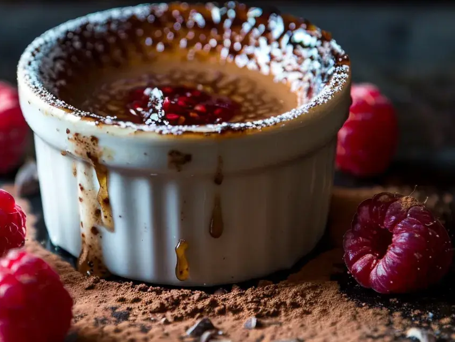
Q1. Tell me how wide the crème brûlée dessert at <185, 139> is.
A: 7.3 cm
B: 1.3 cm
C: 2.3 cm
D: 4.1 cm
A1. A

Q2. If I'm looking through this camera, how far away is the raspberry at <15, 310>?
A: 111.6 cm
B: 55.0 cm
C: 27.1 cm
A2. C

Q3. Find the distance between the crème brûlée dessert at <185, 139> and the camera.
A: 19.3 cm
B: 29.1 cm
A3. B

